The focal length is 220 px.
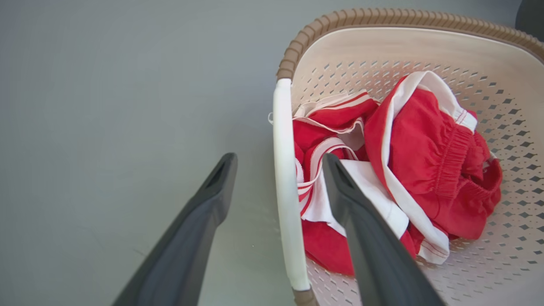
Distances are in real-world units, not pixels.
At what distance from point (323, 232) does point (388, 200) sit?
0.222 feet

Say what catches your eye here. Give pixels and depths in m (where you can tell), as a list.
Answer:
- white handle (285, 203)
- basket (431, 54): 0.190 m

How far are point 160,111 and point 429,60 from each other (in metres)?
0.290

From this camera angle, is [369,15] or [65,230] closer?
[369,15]

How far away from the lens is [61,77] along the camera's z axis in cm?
23.6

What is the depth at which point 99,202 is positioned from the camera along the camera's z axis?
0.222 m

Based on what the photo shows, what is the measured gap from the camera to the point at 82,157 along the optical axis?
22.6 cm

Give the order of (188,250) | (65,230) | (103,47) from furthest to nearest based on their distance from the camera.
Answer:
(103,47), (65,230), (188,250)

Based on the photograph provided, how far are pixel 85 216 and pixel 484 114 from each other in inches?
17.37

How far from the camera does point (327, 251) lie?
8.13 inches

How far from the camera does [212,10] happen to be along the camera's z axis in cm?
28.1

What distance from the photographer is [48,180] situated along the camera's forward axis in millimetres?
217

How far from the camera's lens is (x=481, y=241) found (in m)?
0.217

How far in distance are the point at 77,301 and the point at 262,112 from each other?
28.0 centimetres

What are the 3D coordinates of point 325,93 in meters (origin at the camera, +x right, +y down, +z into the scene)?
(0.054, -0.061, 0.216)

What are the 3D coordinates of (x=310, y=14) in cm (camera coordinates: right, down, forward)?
(5.6, -20.4, 30.3)

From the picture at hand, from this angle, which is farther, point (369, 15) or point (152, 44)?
point (152, 44)

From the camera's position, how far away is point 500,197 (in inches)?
8.23
